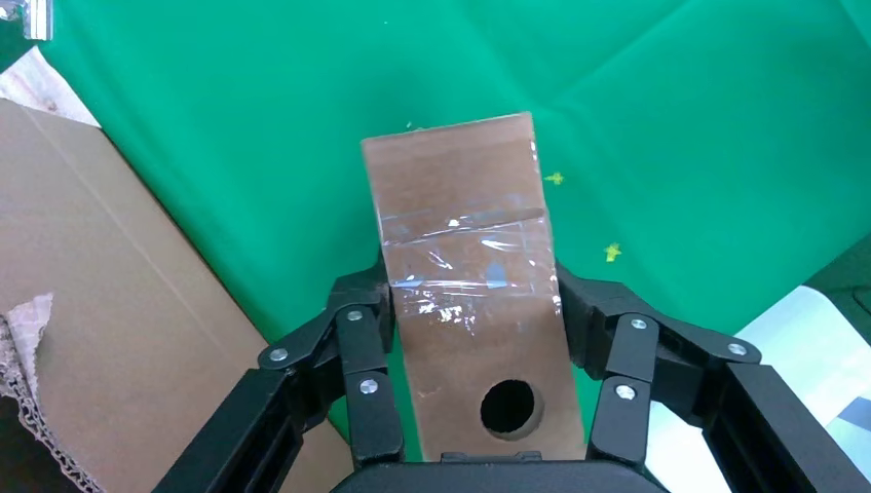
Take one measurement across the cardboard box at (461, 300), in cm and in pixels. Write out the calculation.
Physical size ≈ 5.1 cm
Edge pixels: (396, 312), (556, 284)
Apparent size = √((556 − 396)² + (312 − 284)²) = 162 px
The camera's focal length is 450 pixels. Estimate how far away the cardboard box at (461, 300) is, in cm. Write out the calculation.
Depth = focal length × physical size ÷ apparent size = 450 × 5.1 ÷ 162 = 14.2 cm
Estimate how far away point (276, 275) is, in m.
0.36
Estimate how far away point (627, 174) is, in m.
0.37
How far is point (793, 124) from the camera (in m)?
0.38
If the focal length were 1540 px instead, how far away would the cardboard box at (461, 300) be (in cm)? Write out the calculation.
Depth = focal length × physical size ÷ apparent size = 1540 × 5.1 ÷ 162 = 48.5 cm
